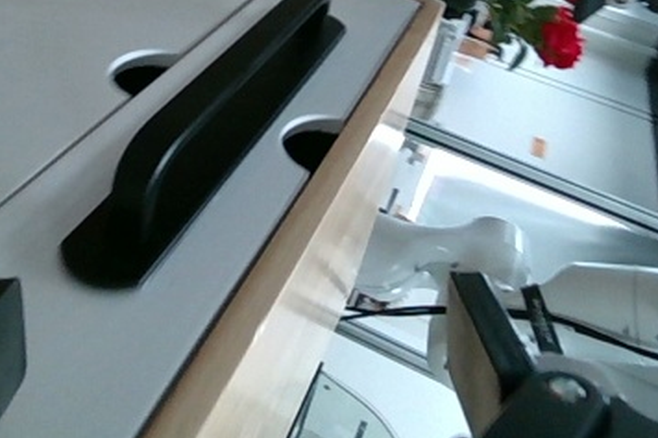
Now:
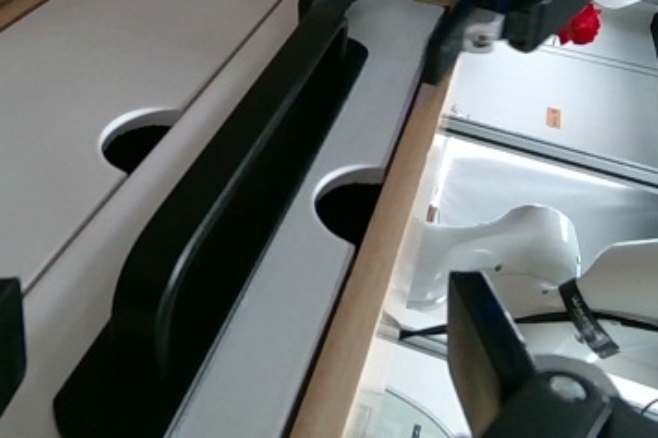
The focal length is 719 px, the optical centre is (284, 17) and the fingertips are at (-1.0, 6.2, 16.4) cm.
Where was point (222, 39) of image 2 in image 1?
[223, 3]
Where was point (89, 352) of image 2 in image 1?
[92, 213]
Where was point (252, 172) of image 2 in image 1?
[230, 105]
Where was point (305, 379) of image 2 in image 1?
[255, 258]
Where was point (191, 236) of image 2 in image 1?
[178, 137]
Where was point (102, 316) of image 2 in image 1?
[102, 195]
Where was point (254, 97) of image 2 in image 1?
[242, 44]
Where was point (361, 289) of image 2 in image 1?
[309, 203]
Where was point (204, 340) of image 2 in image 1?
[178, 221]
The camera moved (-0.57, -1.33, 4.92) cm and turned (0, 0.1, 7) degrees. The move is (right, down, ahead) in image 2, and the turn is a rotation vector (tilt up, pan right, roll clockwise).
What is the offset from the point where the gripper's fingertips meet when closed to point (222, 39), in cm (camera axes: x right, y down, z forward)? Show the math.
Match in image 1: (223, 3)
Lens distortion: small
With the camera's turn undone = (223, 3) rotated by (0, -0.1, -7) degrees = (220, 11)
Parallax in y = 11 - 39 = -28 px
Pixels from centre = 11 - 17 = -6 px
Depth = (focal length * move down - pixels from centre * move ahead) / parallax = (719 * (-1.33) - (-6) * 4.92) / (-28) = (-956.27 - (-29.52)) / (-28) = -926.75 / (-28) = 33.1 cm
Right of the camera = (x - centre x) * depth / focal length = (222 - 284) * 33.1 / 719 = -2.9 cm
Down from the camera = (y - centre y) * depth / focal length = (39 - 17) * 33.1 / 719 = 1.0 cm
From the fingertips = (right, down, depth) - fingertips = (-2.9, 1.0, 33.1) - (-1.0, 6.2, 16.4) = (-1.9, -5.2, 16.7) cm
Would the fingertips close on that exact spot? no
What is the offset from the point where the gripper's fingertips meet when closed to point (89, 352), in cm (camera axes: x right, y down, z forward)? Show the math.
Match in image 1: (92, 213)
Lens distortion: small
With the camera's turn undone = (92, 213) rotated by (0, -0.1, -7) degrees = (116, 235)
Parallax in y = 235 - 352 = -117 px
Pixels from centre = 235 - 17 = 218 px
Depth = (focal length * move down - pixels from centre * move ahead) / parallax = (719 * (-1.33) - 218 * 4.92) / (-117) = (-956.27 - 1072.56) / (-117) = -2028.83 / (-117) = 17.3 cm
Right of the camera = (x - centre x) * depth / focal length = (89 - 284) * 17.3 / 719 = -4.7 cm
Down from the camera = (y - centre y) * depth / focal length = (352 - 17) * 17.3 / 719 = 8.1 cm
From the fingertips = (right, down, depth) - fingertips = (-4.7, 8.1, 17.3) - (-1.0, 6.2, 16.4) = (-3.7, 1.9, 0.9) cm
Would the fingertips close on that exact spot? no
